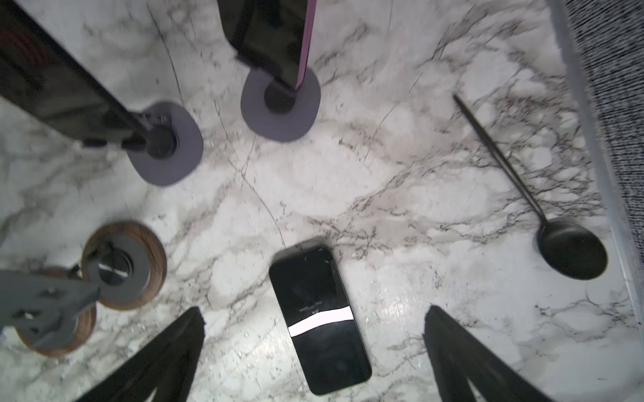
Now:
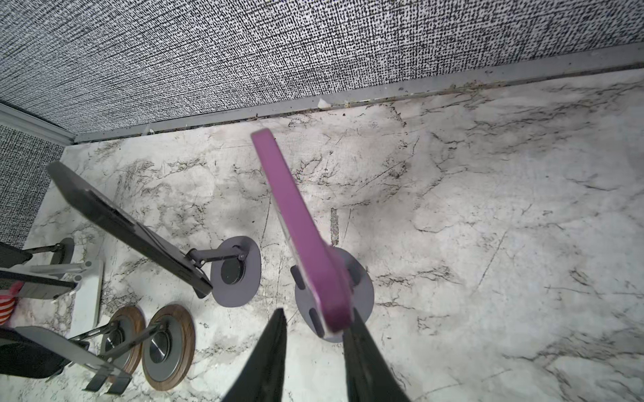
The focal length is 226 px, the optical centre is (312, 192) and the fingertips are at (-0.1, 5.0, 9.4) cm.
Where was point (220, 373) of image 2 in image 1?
[205, 240]
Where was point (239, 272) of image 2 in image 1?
[172, 141]
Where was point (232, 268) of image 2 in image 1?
[162, 139]
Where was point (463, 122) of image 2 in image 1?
out of view
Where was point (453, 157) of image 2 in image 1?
out of view
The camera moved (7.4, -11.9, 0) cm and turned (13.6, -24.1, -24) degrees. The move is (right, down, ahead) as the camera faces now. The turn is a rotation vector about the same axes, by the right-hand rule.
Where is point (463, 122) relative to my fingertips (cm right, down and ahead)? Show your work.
Match in image 1: out of view, so can't triangulate
Depth by eye ≈ 23.2 cm
Right of the camera ≈ 15.6 cm
Down from the camera ≈ -6.8 cm
From the fingertips = (right, down, depth) − fingertips = (15.6, -6.8, 23.2) − (-0.1, 5.0, 9.4) = (15.7, -11.8, 13.8) cm
Is that point where the fingertips would close? no
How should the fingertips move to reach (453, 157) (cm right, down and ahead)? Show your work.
Match in image 1: out of view, so can't triangulate
Depth by eye ≈ 22.7 cm
Right of the camera ≈ 14.3 cm
Down from the camera ≈ -3.3 cm
From the fingertips = (right, down, depth) − fingertips = (14.3, -3.3, 22.7) − (-0.1, 5.0, 9.4) = (14.4, -8.3, 13.3) cm
Is that point where the fingertips would close? no
